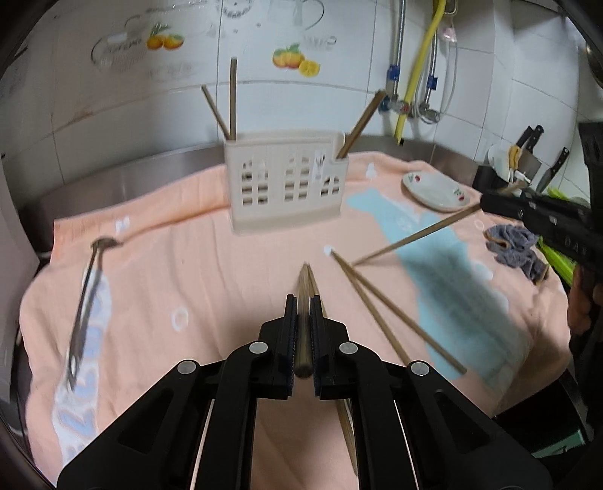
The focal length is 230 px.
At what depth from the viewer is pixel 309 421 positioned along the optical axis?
0.501 feet

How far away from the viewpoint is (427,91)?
45.2 cm

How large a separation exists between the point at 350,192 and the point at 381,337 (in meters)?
0.35

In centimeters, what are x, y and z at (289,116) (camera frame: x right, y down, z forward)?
(-2.9, -24.9, 40.6)

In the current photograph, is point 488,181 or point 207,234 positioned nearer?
point 207,234

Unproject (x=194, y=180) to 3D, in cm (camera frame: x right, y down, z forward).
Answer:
(-18.5, -10.7, 35.2)

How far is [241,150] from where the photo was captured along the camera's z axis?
0.27m

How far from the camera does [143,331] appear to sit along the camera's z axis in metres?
0.19

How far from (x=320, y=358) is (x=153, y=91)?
16.79 inches

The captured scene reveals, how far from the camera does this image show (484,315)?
24.4 cm

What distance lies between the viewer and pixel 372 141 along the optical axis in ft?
1.66

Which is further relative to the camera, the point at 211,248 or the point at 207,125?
the point at 207,125

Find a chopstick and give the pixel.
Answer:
[303,332]

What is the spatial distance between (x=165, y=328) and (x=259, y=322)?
0.10m

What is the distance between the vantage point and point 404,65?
0.41 m

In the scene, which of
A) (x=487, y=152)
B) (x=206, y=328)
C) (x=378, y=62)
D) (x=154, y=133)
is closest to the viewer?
(x=206, y=328)

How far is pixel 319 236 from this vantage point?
35.8cm

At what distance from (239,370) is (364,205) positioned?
1.426 ft
